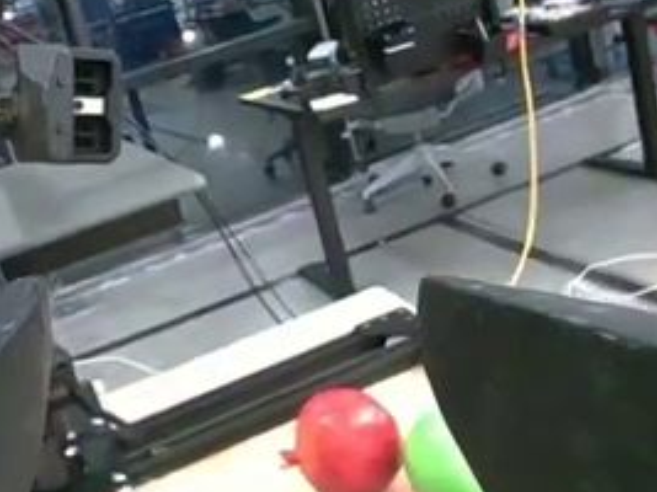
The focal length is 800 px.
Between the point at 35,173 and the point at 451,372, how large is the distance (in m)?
1.45

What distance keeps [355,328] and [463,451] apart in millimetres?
761

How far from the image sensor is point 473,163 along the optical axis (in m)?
4.28

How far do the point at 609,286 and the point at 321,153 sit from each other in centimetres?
105.8

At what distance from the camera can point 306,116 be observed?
8.921ft

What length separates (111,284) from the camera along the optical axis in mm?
3899

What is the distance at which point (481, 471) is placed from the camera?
0.10 metres

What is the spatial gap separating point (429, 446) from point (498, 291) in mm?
488

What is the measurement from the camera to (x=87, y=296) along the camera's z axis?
149.30 inches

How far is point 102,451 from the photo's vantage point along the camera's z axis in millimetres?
708

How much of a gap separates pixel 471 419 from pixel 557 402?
0.059 ft

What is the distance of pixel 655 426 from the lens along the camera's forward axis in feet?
0.24

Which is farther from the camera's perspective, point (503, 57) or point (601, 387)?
point (503, 57)

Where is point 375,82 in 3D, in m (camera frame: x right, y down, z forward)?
(0.144, -0.533, 2.625)

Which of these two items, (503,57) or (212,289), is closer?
(503,57)

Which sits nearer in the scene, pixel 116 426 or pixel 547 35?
pixel 116 426

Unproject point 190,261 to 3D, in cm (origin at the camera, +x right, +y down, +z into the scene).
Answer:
(-68.8, 8.0, 393.3)

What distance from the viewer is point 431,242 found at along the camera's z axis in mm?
3540

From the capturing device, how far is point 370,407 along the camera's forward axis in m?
0.62

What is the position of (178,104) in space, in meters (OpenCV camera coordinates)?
(-0.756, -0.712, 3.924)

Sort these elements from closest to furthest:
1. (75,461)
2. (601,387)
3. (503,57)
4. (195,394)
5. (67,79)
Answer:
1. (601,387)
2. (67,79)
3. (75,461)
4. (195,394)
5. (503,57)

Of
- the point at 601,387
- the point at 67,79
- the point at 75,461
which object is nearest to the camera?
the point at 601,387
